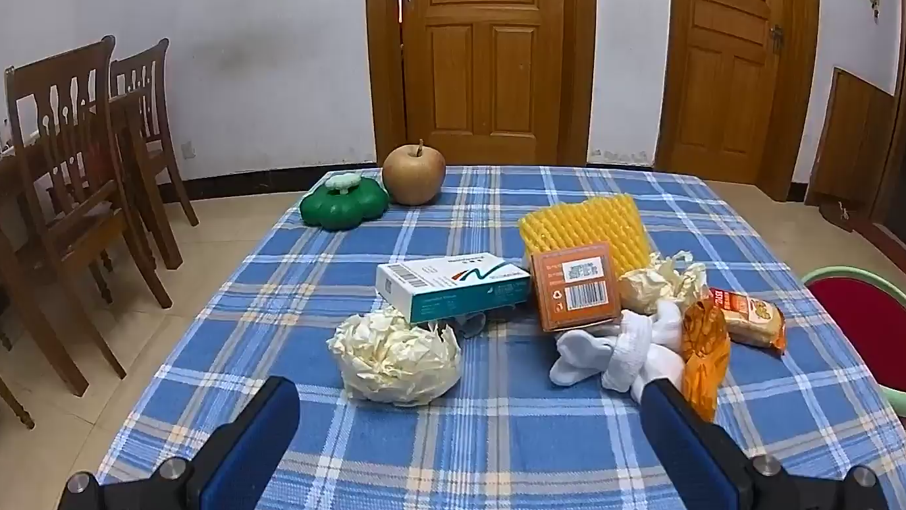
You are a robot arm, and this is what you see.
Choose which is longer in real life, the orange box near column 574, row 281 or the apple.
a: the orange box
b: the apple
b
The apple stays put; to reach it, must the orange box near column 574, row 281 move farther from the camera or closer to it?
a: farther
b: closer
a
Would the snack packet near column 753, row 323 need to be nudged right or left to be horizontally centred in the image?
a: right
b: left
b
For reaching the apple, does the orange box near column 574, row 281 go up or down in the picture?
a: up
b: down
a
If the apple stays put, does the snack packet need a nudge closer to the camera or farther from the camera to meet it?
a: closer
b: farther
b
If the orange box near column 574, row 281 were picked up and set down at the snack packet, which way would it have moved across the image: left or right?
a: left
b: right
b
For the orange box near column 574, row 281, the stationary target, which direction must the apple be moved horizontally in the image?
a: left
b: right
b
